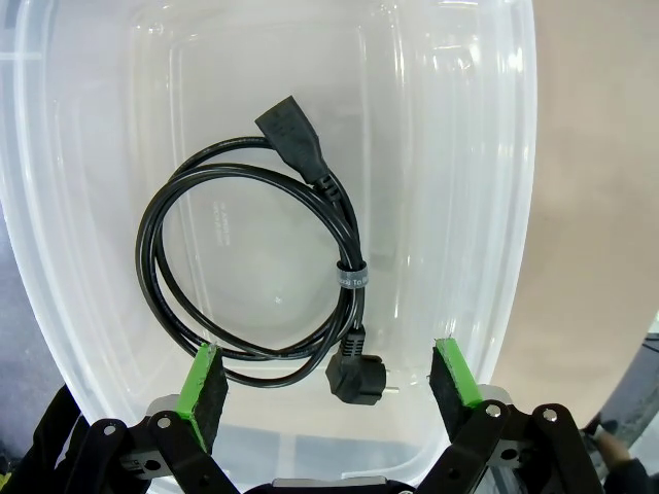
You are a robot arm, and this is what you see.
### In three-dimensional space, how far apart are the surface at [637, 231] and the surface at [388, 459] in cm?
34.0 centimeters

### Along the viewing direction, how far away is the surface at [140, 277] in cm?
21.6 centimeters

### Give me the range from the camera to the surface at [12, 347]. Answer in cm.
143.9 centimeters

### Tell me how far into the scene the surface at [637, 231] sits, measured from the camera. Answer in cm.
25.5 centimeters

### What is the distance between the surface at [425, 180] and the surface at [45, 322], measured point to point in cm?
23.8 centimeters

